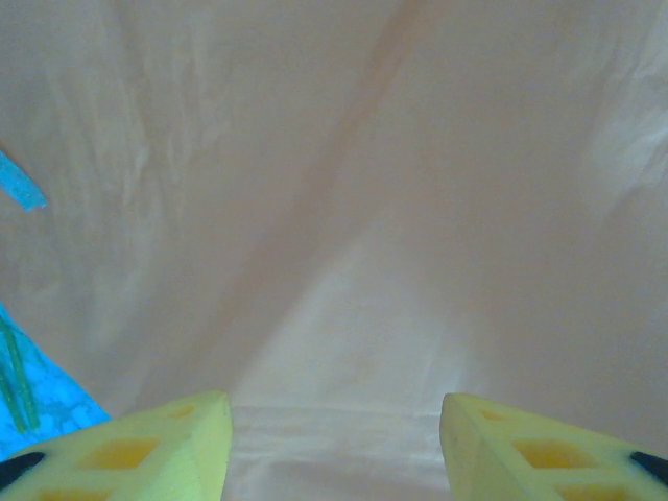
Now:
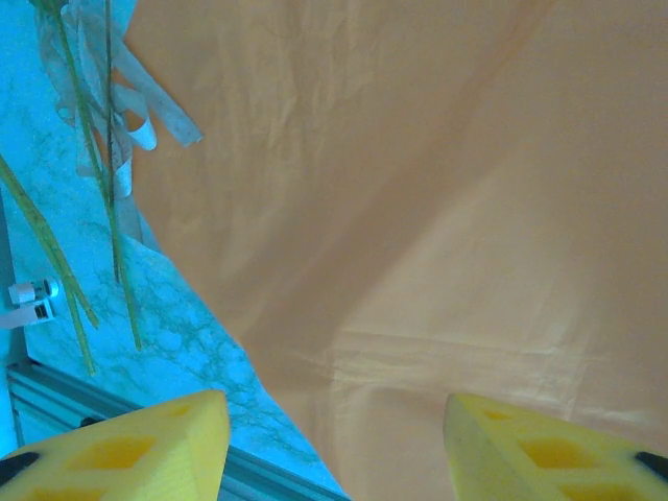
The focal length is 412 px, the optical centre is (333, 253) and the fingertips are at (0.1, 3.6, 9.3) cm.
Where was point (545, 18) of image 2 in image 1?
[402, 69]
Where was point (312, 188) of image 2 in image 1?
[178, 248]
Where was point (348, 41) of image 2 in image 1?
[197, 85]
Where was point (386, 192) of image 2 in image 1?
[259, 251]
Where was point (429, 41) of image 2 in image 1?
[285, 88]
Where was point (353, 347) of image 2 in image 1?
[242, 421]
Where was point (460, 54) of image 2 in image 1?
[320, 103]
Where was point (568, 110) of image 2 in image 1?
[435, 164]
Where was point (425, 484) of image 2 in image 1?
out of view
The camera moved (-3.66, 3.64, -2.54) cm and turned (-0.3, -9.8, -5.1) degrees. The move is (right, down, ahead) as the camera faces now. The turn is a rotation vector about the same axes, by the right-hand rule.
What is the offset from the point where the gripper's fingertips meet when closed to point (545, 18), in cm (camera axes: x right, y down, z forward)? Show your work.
Match in image 1: (402, 69)
Lens distortion: small
Without the rotation = (402, 69) rotated by (0.3, 9.8, 5.1) degrees = (495, 68)
Shift in x = 495 - 545 = -50 px
Pixels from centre = 495 - 333 = 162 px
Depth = (focal length · move right - pixels from centre · move ahead) / shift = (412 · (-3.66) - 162 · (-2.54)) / (-50) = (-1507.92 - (-411.48)) / (-50) = -1096.44 / (-50) = 21.9 cm
Right of the camera ≈ 11.4 cm
Down from the camera ≈ -12.6 cm
From the fingertips = (right, down, depth) - fingertips = (11.4, -12.6, 21.9) - (0.1, 3.6, 9.3) = (11.3, -16.2, 12.6) cm
Between the fingers? no
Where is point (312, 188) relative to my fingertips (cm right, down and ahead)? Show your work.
Match in image 1: (178, 248)
Lens distortion: small
Without the rotation = (178, 248) rotated by (0.3, 9.8, 5.1) degrees = (255, 236)
Shift in x = 255 - 312 = -57 px
Pixels from centre = 255 - 333 = -78 px
Depth = (focal length · move right - pixels from centre · move ahead) / shift = (412 · (-3.66) - (-78) · (-2.54)) / (-57) = (-1507.92 - 198.12) / (-57) = -1706.04 / (-57) = 29.9 cm
Right of the camera = (x - centre x) · depth / focal length = (312 - 333) · 29.9 / 412 = -1.5 cm
Down from the camera = (y - centre y) · depth / focal length = (188 - 253) · 29.9 / 412 = -4.7 cm
From the fingertips = (right, down, depth) - fingertips = (-1.5, -4.7, 29.9) - (0.1, 3.6, 9.3) = (-1.6, -8.3, 20.6) cm
Between the fingers? no
